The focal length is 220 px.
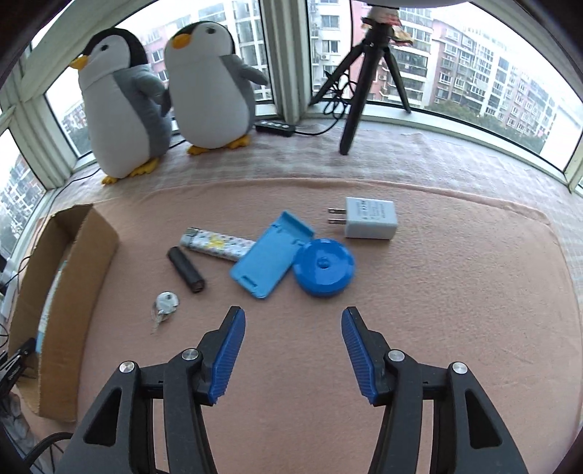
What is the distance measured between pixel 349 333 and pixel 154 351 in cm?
17.0

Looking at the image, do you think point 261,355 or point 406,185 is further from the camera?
point 406,185

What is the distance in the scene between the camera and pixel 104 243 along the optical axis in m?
0.20

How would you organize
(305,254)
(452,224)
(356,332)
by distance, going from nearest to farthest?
1. (356,332)
2. (305,254)
3. (452,224)

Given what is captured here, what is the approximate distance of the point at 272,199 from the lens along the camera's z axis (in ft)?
0.78

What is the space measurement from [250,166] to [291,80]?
0.16 metres

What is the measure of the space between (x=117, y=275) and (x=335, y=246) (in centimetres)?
24.2

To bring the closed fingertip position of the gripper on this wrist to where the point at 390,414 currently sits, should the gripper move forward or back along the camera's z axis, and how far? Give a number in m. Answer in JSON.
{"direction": "back", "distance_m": 0.080}

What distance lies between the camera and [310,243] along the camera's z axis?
0.19 m

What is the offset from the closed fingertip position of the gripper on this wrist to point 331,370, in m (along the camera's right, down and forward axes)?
(0.027, 0.049, 0.018)

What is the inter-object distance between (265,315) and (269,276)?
3.2cm

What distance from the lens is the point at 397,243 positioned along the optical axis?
199 millimetres

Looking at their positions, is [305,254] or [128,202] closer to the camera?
[305,254]

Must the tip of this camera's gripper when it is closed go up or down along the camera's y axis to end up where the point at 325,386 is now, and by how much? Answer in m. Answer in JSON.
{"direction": "down", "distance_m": 0.060}

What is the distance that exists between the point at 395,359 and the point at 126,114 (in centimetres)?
42.3

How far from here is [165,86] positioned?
0.775 feet

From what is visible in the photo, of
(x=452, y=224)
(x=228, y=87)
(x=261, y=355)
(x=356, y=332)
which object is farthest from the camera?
(x=228, y=87)

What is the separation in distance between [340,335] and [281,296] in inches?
2.26

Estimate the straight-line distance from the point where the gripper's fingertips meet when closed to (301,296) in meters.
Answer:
0.05

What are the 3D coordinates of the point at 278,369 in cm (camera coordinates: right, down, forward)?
(-1.1, 8.6, 15.1)

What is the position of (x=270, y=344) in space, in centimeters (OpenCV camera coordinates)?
(-1.7, 6.9, 16.1)

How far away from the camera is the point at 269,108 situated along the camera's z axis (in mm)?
344

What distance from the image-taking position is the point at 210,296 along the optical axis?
185mm

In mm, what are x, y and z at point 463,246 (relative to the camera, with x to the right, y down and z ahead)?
(182, -8, 190)

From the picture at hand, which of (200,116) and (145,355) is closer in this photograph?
(145,355)

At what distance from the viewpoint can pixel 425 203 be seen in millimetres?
223

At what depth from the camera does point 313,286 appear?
0.560 ft
